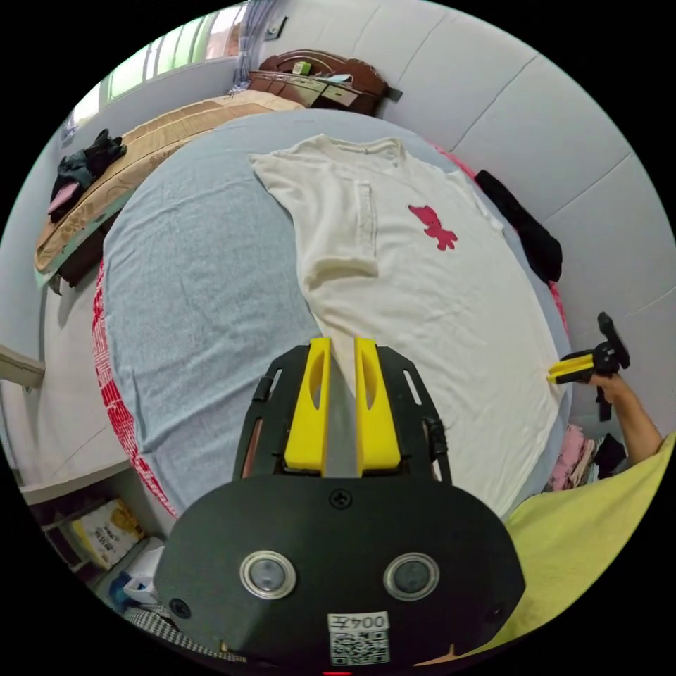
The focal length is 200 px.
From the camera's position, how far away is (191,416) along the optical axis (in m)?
0.151

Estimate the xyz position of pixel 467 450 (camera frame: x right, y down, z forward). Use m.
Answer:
(0.185, 0.155, 0.231)

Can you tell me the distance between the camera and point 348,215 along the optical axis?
249 mm

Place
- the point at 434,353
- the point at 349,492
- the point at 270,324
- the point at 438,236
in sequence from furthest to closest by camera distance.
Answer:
the point at 438,236, the point at 434,353, the point at 270,324, the point at 349,492

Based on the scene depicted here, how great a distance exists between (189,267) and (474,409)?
0.431 meters

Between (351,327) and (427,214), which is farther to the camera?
(427,214)

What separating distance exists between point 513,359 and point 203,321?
20.33 inches

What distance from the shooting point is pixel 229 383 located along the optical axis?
6.72 inches

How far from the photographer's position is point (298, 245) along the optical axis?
0.225 metres

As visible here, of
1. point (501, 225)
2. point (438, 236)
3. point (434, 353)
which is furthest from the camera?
point (501, 225)

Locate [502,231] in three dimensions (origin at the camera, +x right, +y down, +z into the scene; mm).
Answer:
(548, -388, 473)

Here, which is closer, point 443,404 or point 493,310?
point 443,404

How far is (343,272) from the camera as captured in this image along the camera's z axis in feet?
0.744

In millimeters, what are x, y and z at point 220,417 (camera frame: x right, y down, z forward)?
(-117, 70, 160)

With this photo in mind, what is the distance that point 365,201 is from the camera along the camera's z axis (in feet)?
0.908

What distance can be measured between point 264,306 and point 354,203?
21.8 cm

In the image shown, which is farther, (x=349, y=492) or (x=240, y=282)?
(x=240, y=282)

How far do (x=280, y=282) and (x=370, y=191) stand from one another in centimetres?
25.8

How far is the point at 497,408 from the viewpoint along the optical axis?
26.8cm

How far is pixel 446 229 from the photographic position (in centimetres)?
33.1

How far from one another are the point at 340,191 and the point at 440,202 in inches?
10.57

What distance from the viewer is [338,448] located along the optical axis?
186 millimetres

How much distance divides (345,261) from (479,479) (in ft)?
1.259
